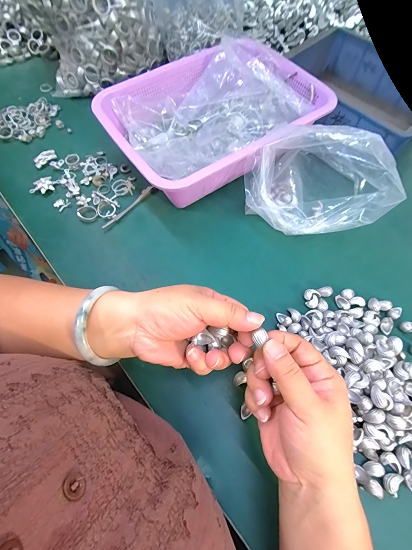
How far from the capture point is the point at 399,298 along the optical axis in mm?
337

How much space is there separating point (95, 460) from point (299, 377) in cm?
14.4

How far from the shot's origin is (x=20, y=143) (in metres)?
0.45

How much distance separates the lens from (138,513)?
0.498ft

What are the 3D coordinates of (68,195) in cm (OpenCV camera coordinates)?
(-20.8, -11.9, 40.0)

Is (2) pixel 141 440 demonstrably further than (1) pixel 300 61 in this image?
No

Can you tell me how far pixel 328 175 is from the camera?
16.63 inches

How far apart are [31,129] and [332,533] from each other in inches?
25.12

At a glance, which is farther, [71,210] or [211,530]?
[71,210]

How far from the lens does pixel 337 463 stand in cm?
17.3

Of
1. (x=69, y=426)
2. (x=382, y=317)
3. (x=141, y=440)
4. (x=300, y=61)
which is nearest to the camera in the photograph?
(x=69, y=426)

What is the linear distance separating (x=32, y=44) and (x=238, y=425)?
80.2 cm

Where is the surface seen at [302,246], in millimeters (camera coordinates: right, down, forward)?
(133, -40, 365)

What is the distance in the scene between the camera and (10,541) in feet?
0.38

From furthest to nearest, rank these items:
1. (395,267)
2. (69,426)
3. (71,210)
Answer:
(71,210), (395,267), (69,426)

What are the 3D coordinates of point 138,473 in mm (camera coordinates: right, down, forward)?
(-43, 127, 170)

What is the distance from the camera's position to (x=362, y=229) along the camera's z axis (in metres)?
0.37

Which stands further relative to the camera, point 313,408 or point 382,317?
point 382,317

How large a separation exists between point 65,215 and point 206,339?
30.2 centimetres

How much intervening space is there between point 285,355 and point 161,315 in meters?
0.10

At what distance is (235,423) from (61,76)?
0.64 metres

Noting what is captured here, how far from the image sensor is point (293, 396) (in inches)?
7.32

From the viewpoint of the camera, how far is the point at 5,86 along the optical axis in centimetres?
52.0
